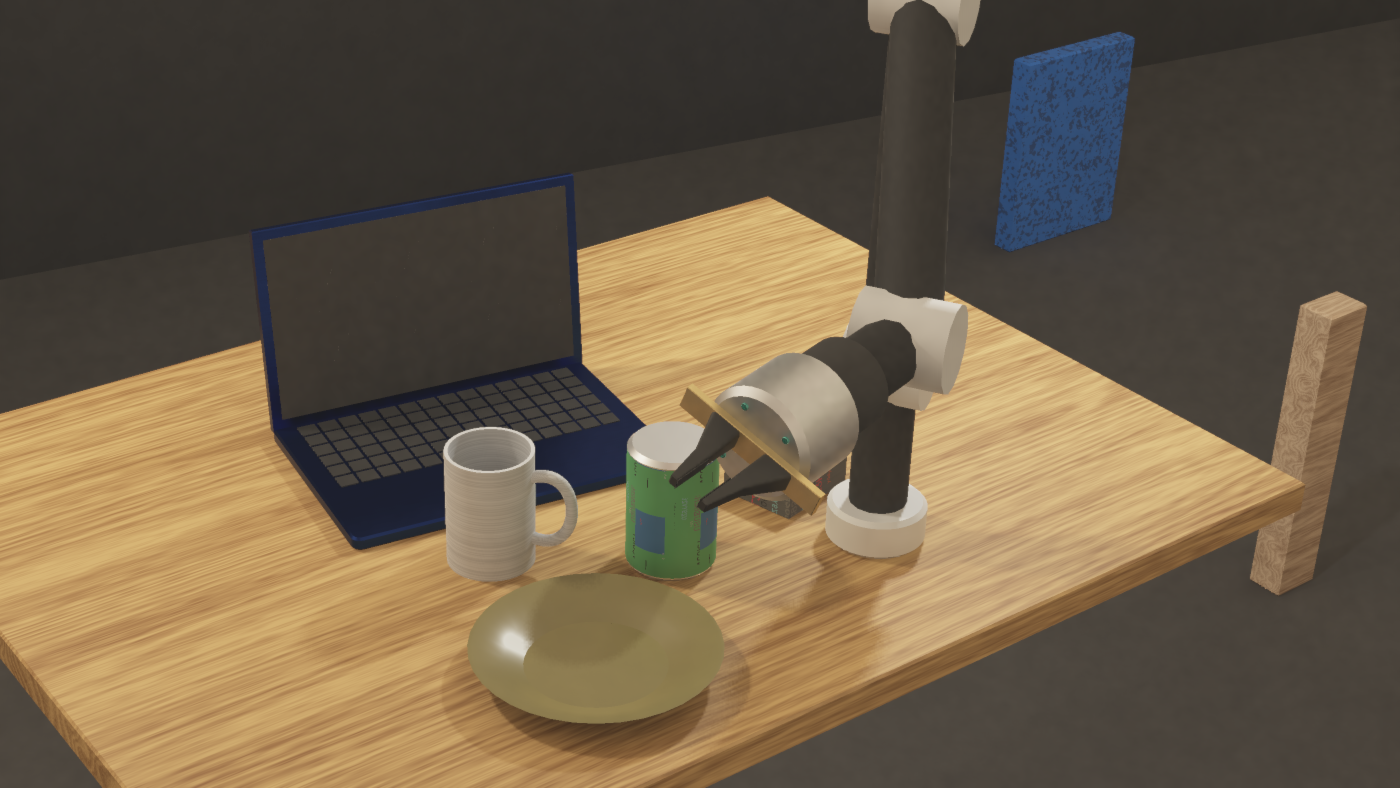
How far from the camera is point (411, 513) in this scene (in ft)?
5.82

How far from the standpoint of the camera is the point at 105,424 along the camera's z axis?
191.2 cm

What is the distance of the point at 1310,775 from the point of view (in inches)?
111.96

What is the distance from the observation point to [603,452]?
1.87 metres

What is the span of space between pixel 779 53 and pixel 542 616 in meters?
3.17

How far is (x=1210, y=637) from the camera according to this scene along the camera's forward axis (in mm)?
3116

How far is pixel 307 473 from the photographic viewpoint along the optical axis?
1.83 meters

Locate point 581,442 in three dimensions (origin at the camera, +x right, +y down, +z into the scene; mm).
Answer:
(-104, 43, 1886)

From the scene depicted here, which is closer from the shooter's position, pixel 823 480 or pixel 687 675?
pixel 687 675

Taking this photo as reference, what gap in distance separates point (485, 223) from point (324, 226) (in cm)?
15.1

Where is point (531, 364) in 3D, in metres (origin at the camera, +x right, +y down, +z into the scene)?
(-0.156, -0.027, 1.992)

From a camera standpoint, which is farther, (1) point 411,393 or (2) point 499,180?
(2) point 499,180

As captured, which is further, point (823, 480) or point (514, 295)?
point (514, 295)

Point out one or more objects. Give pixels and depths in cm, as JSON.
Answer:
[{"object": "plate", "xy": [595, 648], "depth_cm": 163.0}, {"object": "laptop", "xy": [430, 350], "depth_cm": 193.6}]

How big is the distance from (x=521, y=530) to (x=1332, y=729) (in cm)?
162.8

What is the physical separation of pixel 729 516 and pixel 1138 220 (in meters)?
2.79

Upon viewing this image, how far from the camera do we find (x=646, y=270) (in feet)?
7.30

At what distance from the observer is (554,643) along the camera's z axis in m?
1.63
